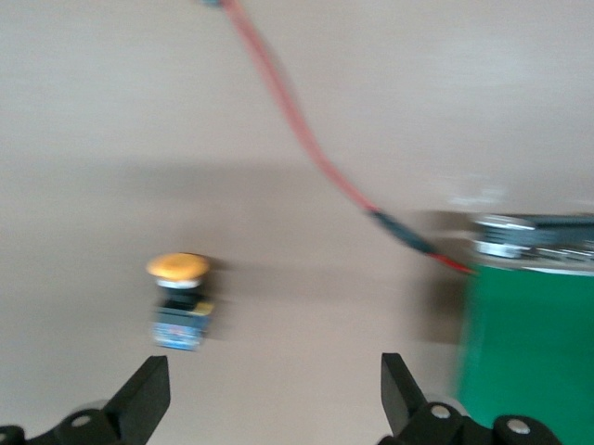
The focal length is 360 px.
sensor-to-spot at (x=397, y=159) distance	27.4 cm
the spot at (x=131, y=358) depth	35.0 cm
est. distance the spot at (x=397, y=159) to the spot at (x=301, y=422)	26.4 cm
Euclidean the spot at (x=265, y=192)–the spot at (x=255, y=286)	8.4 cm
